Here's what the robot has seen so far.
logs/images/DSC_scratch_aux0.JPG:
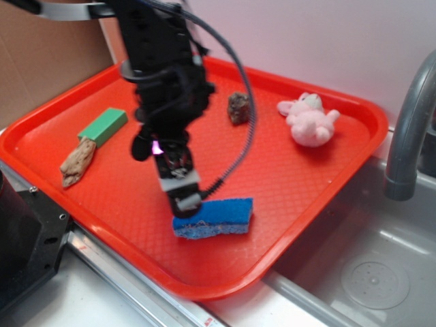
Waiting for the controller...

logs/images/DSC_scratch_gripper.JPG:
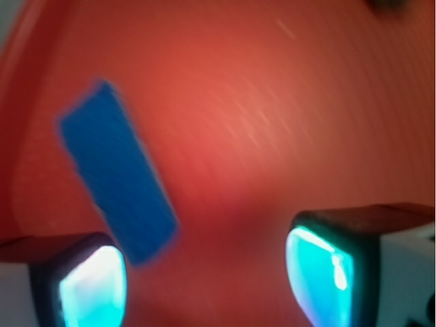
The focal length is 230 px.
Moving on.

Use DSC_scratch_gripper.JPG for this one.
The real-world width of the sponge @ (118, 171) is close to 1.3 in.
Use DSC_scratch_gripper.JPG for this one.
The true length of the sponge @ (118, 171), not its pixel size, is 3.3 in.
